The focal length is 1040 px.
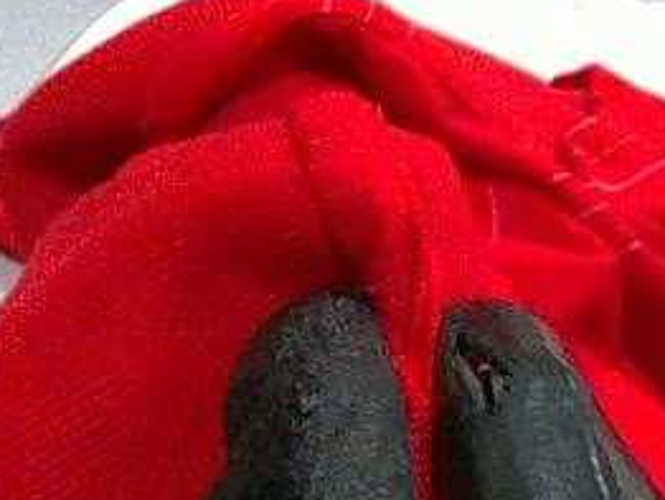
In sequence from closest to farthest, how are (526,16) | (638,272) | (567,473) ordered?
1. (567,473)
2. (638,272)
3. (526,16)

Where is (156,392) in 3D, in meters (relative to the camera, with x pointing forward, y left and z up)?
(0.105, 0.018, -0.015)

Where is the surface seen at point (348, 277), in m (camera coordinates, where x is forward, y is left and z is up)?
(0.094, -0.002, -0.003)

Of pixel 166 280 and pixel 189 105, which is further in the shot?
pixel 189 105

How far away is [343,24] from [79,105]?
0.056 meters

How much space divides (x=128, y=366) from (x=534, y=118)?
11.1 cm

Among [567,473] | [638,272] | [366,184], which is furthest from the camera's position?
[638,272]

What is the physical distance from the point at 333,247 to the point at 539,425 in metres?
0.030

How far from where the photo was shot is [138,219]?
10.4 cm

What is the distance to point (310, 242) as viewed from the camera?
96 mm

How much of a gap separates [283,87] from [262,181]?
79 millimetres

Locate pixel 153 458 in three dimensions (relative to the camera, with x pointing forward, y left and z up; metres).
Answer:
(0.107, 0.019, -0.022)

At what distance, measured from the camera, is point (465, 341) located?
83 mm

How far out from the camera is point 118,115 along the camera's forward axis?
0.615ft

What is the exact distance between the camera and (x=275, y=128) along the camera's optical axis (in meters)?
0.103

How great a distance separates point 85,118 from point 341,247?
112 mm

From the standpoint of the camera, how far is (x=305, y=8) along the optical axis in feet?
0.560

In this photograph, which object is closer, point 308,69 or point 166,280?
point 166,280

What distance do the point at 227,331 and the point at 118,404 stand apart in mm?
16

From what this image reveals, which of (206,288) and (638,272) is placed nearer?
(206,288)

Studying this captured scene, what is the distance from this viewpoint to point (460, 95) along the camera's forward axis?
168 mm

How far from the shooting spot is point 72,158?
0.200 metres

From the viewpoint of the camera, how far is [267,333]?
85 mm
